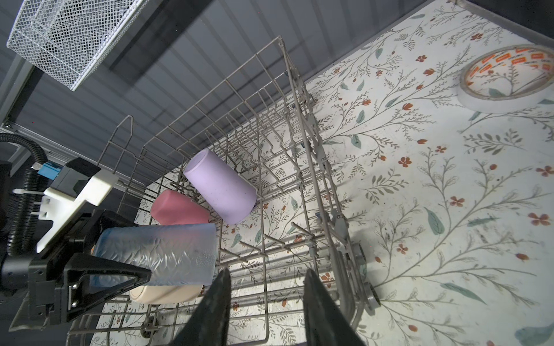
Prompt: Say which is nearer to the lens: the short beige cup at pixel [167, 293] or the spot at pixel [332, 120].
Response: the short beige cup at pixel [167, 293]

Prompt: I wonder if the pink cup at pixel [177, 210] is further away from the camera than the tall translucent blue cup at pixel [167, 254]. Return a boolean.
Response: true

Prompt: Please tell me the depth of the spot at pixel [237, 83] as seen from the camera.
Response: 579 millimeters

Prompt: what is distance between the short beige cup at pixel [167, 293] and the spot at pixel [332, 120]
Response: 439 millimeters

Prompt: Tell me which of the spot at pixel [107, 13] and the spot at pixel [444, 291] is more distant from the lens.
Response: the spot at pixel [107, 13]

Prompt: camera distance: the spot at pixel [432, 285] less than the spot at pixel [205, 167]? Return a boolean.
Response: true

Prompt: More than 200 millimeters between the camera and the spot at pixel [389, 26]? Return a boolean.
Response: true

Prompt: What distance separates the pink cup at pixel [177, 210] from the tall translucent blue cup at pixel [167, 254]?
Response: 161 millimeters

